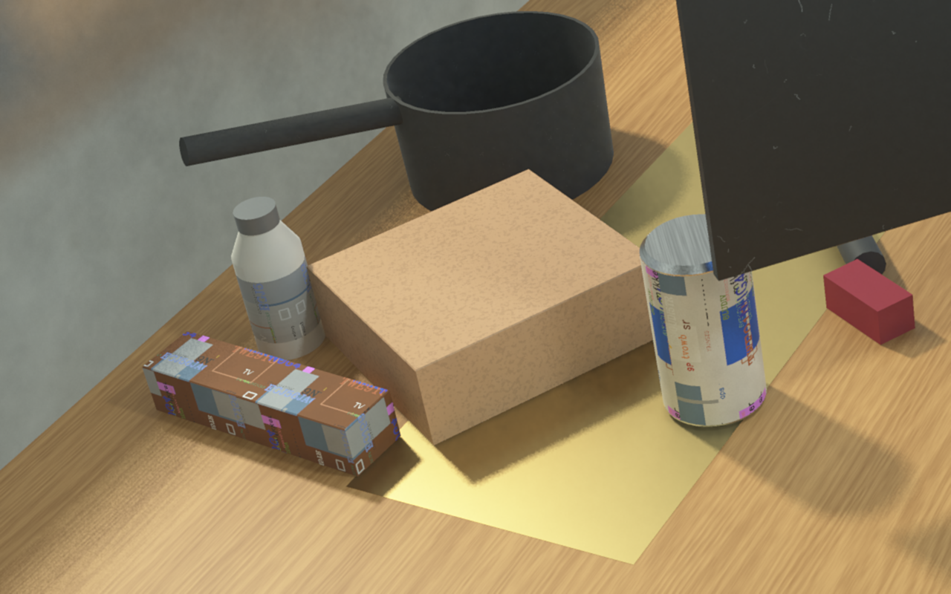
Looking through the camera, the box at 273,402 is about one hundred twenty-six centimetres away.
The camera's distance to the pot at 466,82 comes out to one hundred fifty-nine centimetres.
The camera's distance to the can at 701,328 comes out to one hundred seventeen centimetres.
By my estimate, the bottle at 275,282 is one hundred thirty-four centimetres from the camera.
